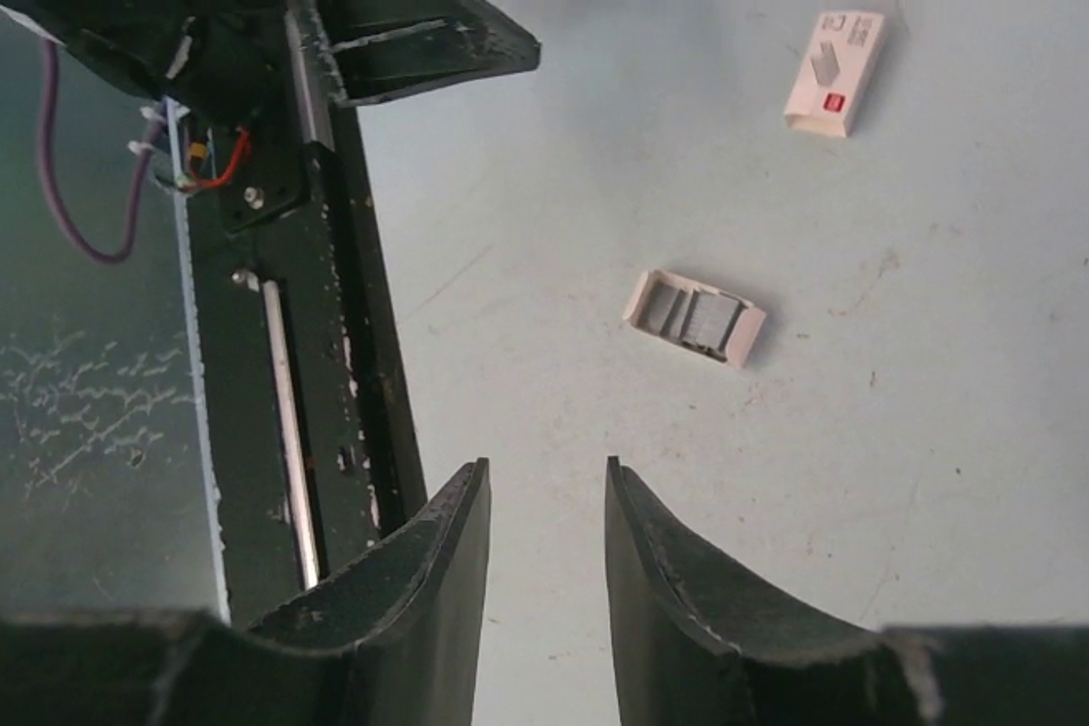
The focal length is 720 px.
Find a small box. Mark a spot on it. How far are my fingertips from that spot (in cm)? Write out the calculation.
Where the fingertips would meet: pixel (545, 479), depth ≈ 14.9 cm
Small box: pixel (847, 40), depth ≈ 33.6 cm
Forward = object depth - fingertip depth = 33.6 - 14.9 = 18.7 cm
Right of the fingertips ≈ 14.1 cm
Down from the fingertips ≈ -18.6 cm
Total distance = sqrt(forward^2 + right^2 + down^2) = sqrt(18.7^2 + 14.1^2 + (-18.6)^2) = 29.9 cm
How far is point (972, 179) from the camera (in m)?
0.324
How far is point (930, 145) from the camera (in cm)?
33.3
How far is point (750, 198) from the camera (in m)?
0.363
